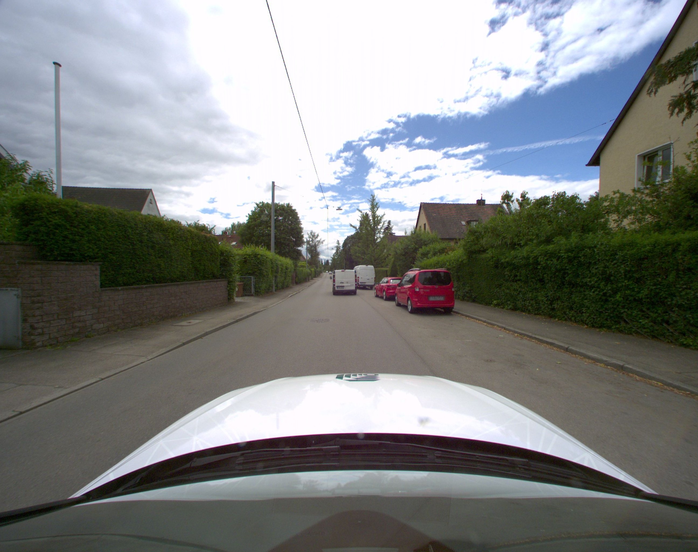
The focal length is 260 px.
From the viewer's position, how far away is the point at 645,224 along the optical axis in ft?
18.7

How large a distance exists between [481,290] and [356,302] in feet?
20.4

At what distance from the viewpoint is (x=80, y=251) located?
6062mm

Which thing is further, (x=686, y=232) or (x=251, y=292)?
(x=251, y=292)

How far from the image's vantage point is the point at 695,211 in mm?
4990

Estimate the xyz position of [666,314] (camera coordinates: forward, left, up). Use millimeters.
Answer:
(5076, -6069, -769)

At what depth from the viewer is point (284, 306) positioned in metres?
12.9

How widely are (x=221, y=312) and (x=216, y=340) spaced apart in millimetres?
4243

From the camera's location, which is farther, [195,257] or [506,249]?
[195,257]

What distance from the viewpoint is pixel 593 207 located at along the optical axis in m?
6.70

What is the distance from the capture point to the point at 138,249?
762 cm

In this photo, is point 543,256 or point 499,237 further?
point 499,237

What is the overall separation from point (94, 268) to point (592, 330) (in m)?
11.9

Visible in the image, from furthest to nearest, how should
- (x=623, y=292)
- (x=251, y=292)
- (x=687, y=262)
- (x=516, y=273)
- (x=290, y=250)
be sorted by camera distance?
1. (x=290, y=250)
2. (x=251, y=292)
3. (x=516, y=273)
4. (x=623, y=292)
5. (x=687, y=262)

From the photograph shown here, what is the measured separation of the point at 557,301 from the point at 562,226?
211cm

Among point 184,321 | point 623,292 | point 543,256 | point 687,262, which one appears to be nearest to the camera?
point 687,262

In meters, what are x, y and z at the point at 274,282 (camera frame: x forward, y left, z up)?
(22.22, 6.73, -0.64)

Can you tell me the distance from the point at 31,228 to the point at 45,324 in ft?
6.90

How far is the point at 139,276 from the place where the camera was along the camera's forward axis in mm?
7847

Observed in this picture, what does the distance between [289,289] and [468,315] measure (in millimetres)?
20786

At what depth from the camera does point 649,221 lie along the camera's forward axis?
18.3 ft

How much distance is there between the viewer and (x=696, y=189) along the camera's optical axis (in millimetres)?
5118

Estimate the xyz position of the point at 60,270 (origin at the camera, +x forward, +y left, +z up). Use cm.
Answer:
(566, 635, 9)
